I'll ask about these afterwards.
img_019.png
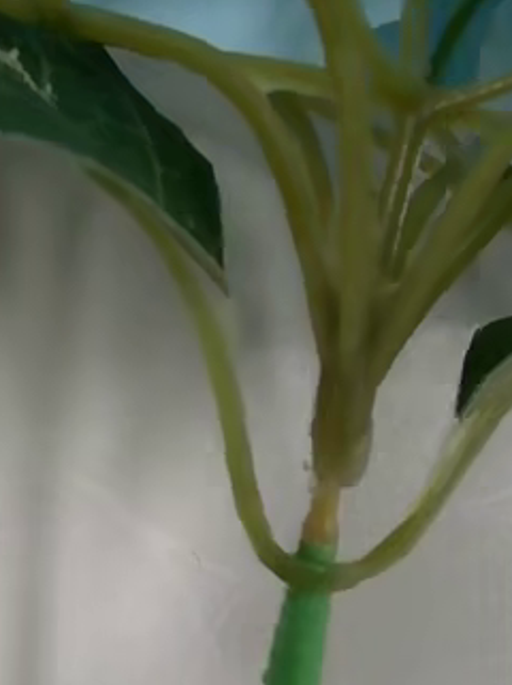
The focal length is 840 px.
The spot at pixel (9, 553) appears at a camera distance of 10cm.
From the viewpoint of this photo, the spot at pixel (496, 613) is 11cm away.
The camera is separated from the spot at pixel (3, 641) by 10cm.
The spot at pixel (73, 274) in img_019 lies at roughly 10cm from the camera.
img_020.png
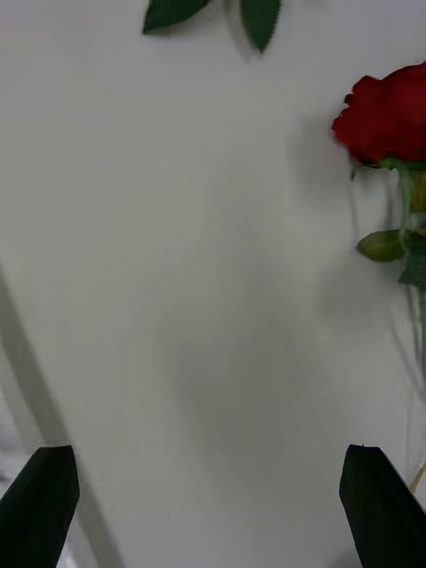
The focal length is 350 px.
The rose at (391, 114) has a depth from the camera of 24cm.
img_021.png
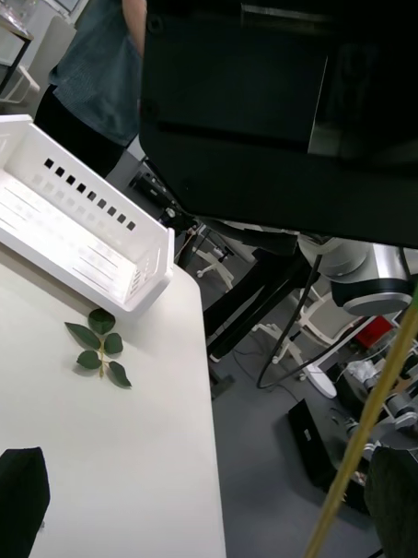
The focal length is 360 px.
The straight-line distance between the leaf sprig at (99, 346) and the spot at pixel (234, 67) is 49cm.
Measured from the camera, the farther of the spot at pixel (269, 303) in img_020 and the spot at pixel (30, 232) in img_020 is the spot at pixel (269, 303) in img_020.
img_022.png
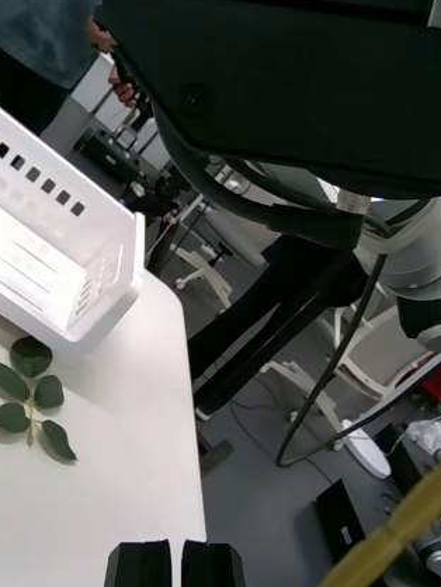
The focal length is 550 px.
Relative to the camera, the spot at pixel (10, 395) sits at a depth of 48cm.
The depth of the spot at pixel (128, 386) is 65cm.
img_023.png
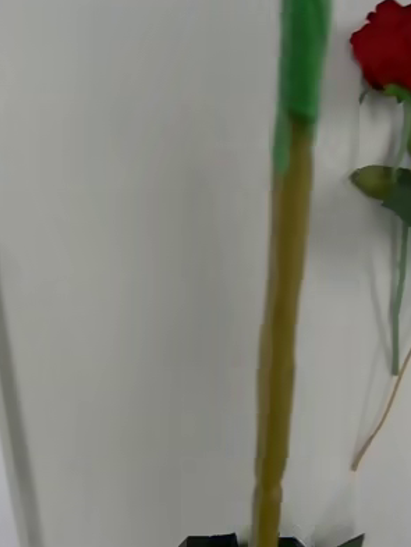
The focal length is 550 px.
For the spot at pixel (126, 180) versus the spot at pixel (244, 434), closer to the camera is the spot at pixel (126, 180).
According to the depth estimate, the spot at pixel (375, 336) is 48cm from the camera.
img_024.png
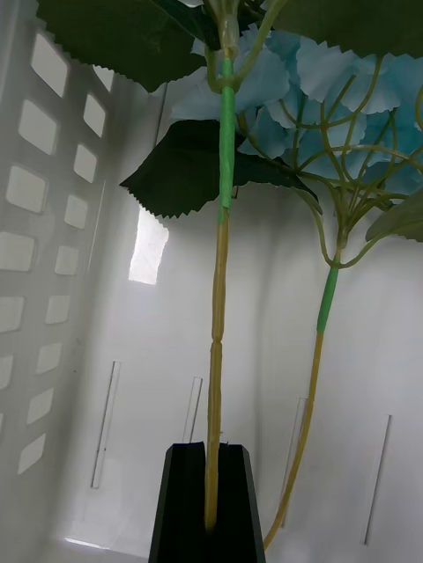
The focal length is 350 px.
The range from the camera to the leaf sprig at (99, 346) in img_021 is 52cm.
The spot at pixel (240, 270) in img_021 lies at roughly 460cm from the camera.
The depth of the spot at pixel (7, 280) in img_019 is 10cm.
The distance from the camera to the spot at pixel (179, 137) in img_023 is 39cm.
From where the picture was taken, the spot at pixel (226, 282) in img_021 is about 408cm away.
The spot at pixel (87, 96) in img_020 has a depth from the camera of 24cm.
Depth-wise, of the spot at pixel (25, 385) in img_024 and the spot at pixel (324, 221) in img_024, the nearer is the spot at pixel (25, 385) in img_024.
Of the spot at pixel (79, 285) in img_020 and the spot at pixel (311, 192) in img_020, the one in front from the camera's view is the spot at pixel (79, 285) in img_020.
